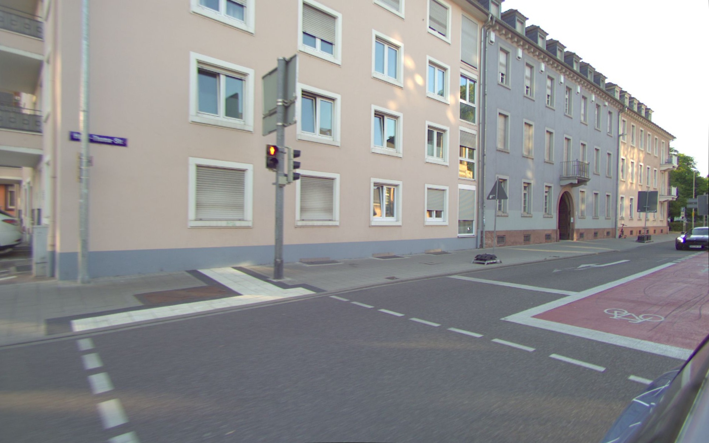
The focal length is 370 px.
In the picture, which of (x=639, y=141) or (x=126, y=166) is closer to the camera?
(x=126, y=166)

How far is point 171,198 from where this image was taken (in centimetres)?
912

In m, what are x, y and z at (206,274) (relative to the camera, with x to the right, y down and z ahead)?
(-3.44, 1.32, 8.79)

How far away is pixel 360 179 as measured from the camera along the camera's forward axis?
1317 centimetres

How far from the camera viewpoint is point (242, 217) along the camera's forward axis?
10399 mm

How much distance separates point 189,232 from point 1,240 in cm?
672

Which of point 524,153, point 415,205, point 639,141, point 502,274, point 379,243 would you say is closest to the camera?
point 502,274

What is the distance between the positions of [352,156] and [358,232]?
2608mm

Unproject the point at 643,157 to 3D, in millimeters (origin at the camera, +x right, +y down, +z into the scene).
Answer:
(29256, -5690, 36453)

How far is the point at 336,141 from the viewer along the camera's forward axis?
488 inches

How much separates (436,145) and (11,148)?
14.7 meters

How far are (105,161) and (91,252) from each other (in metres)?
1.97

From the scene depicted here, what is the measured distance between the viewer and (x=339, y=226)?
41.4 feet

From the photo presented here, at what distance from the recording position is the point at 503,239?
19936mm

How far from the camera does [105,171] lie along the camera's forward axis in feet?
27.0

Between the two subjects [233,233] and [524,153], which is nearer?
[233,233]

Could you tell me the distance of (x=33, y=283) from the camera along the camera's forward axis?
24.0 ft

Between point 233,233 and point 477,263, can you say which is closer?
point 233,233

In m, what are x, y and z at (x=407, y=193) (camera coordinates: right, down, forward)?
(2.33, -0.91, 14.84)

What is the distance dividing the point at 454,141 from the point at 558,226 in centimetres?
1212

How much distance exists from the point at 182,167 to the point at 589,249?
19.4 metres

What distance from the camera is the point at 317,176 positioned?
1207 cm

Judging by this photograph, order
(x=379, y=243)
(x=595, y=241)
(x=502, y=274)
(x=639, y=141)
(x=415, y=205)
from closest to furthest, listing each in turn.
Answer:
(x=502, y=274) < (x=379, y=243) < (x=415, y=205) < (x=595, y=241) < (x=639, y=141)
